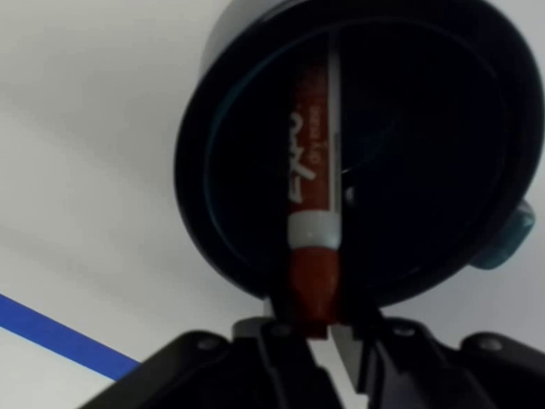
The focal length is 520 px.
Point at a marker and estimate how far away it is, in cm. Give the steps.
Pixel: (313, 192)
Edges: (314, 55), (314, 336)
Apparent size = 336 - 55 = 281 px
Physical size ~ 8.0 cm
Depth = focal length * physical size / apparent size = 520 * 8.0 / 281 = 14.8 cm
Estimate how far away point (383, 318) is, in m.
0.135
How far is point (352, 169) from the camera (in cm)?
18.3
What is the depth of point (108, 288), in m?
0.282
